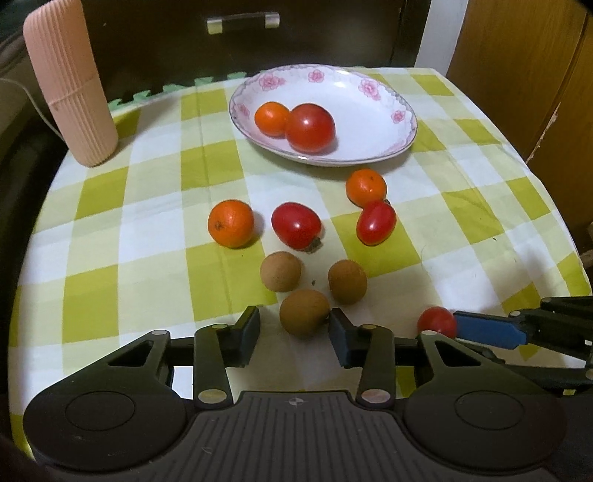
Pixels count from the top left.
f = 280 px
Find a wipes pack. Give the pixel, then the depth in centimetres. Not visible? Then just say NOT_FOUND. NOT_FOUND
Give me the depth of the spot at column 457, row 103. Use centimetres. 32.2 cm
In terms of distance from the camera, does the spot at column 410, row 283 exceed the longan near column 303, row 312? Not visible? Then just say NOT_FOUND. yes
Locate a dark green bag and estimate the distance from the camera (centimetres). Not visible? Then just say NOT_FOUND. NOT_FOUND
